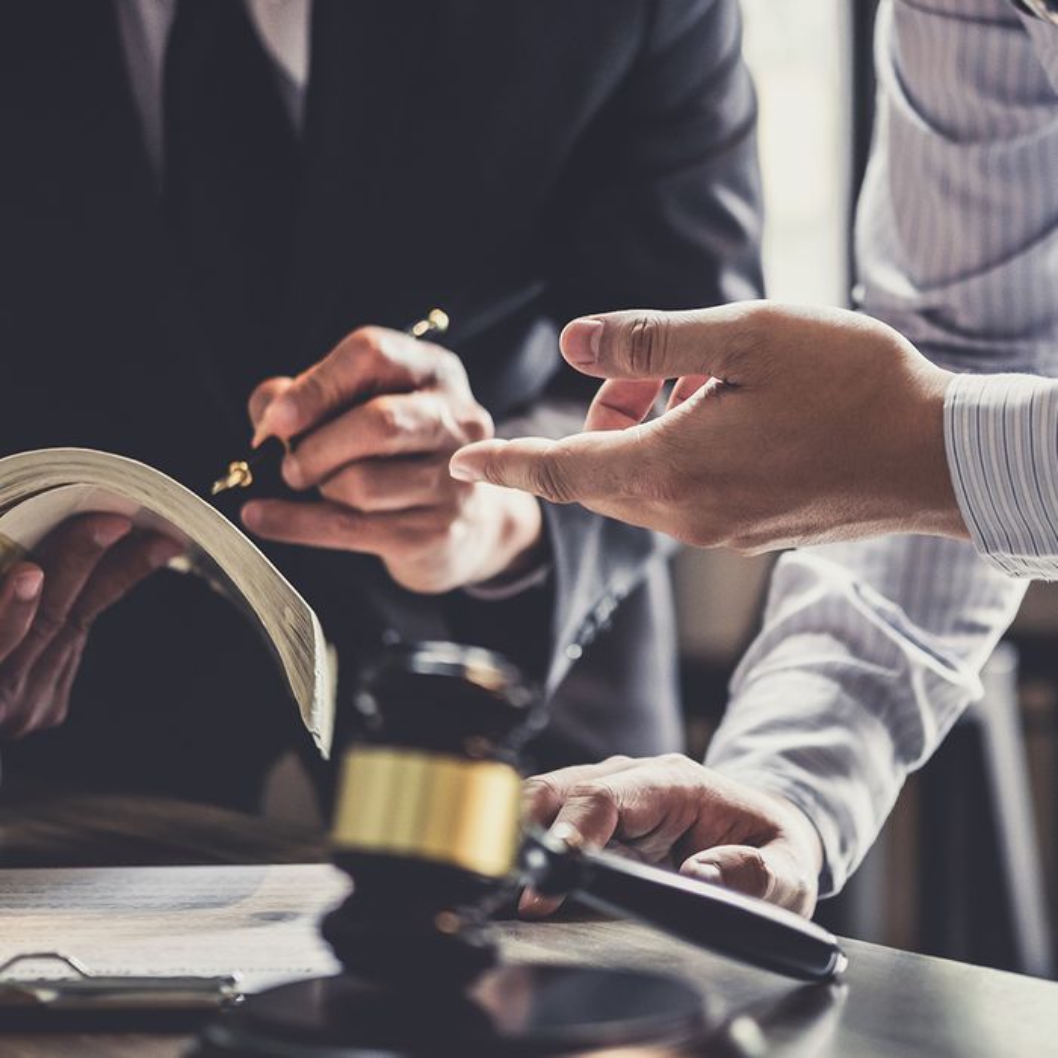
The surface at column 860, row 411 nearer to the lens than the gavel at column 472, row 869?
Nope
Distance of the surface at column 40, row 472 from the lens in cm? Answer in a sentence.
The camera sees the surface at column 40, row 472 at a depth of 74.1 centimeters.
What is the true 3D distance from the gavel head at column 430, row 812 to the gavel at column 472, row 869 in cm? Answer in a sentence.
In the real scene, the gavel head at column 430, row 812 and the gavel at column 472, row 869 are separated by 1.9 centimeters, point to point.
How far off is the surface at column 443, row 717 from the surface at column 699, row 449 in cm? Answer in a sentence.
The 3D distance between the surface at column 699, row 449 and the surface at column 443, row 717 comes to 25.0 centimeters.
How far into the scene is the gavel head at column 430, row 812, counting from the camera in cm? Answer in a sentence.
As far as I can tell, the gavel head at column 430, row 812 is 56.7 centimeters from the camera.
